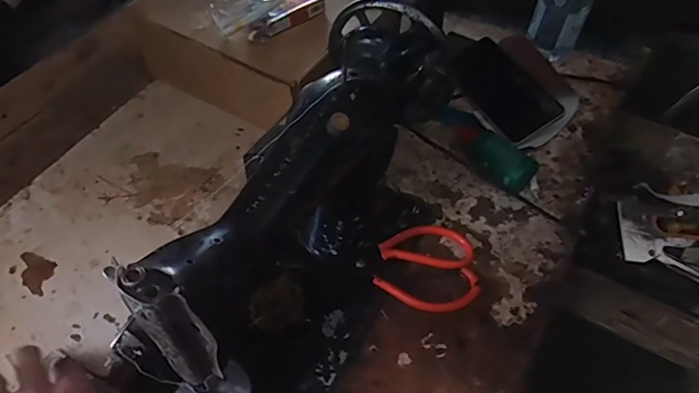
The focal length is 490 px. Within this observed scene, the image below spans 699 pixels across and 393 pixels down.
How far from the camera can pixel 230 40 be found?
58.8 centimetres

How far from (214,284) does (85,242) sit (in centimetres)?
28.9

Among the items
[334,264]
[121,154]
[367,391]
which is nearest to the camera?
[367,391]

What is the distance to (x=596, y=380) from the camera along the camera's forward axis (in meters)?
1.135

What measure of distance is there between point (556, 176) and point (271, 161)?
38.4cm

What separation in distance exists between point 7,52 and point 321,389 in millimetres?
1075

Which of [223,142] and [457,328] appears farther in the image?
[223,142]

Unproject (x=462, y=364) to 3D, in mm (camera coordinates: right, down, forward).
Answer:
(105, 157, 454)

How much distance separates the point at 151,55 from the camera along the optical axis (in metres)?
0.661

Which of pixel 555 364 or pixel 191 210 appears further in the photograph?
pixel 555 364

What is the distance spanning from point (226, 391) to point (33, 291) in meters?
0.230

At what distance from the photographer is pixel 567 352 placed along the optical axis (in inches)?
46.05

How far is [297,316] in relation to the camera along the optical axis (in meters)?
0.476

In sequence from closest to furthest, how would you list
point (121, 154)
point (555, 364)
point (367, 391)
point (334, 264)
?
point (367, 391), point (334, 264), point (121, 154), point (555, 364)

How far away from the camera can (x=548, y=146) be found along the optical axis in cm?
63.1

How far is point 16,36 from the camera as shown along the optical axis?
107.1 cm

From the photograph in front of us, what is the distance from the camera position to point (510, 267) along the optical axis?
521 mm

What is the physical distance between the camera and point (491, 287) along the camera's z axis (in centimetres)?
50.3

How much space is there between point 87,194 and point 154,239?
0.347 feet

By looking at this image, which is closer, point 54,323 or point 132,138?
point 54,323

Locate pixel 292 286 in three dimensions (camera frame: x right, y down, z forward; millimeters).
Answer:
(-59, 92, 496)

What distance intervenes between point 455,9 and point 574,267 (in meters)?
0.456

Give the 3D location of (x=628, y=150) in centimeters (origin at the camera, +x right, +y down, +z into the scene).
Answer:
(41.2, -6.7, 74.7)
